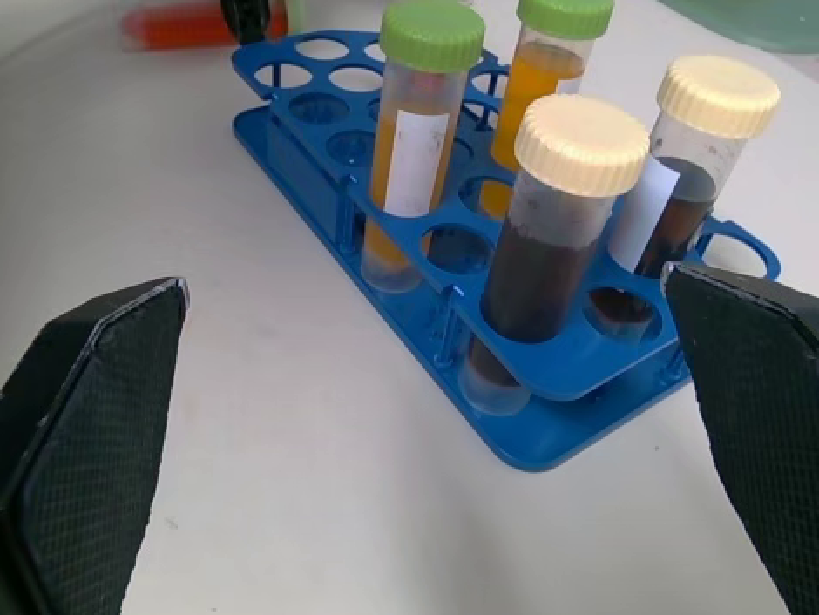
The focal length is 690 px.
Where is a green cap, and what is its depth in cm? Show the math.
Location: (429, 33)
Endpoints: (380, 35), (483, 35)
Apparent size = 483 - 380 = 103 px
Real size ≈ 3.3 cm
Distance = focal length × real size / apparent size = 690 × 3.3 / 103 = 22.1 cm
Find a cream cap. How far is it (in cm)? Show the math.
Location: (579, 145)
Endpoints: (522, 126), (641, 165)
Apparent size = √((641 - 522)² + (165 - 126)²) = 125 px
Real size ≈ 3.2 cm
Distance = focal length × real size / apparent size = 690 × 3.2 / 125 = 17.7 cm
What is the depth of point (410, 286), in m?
0.284
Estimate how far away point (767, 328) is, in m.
0.077
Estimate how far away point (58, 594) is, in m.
0.061
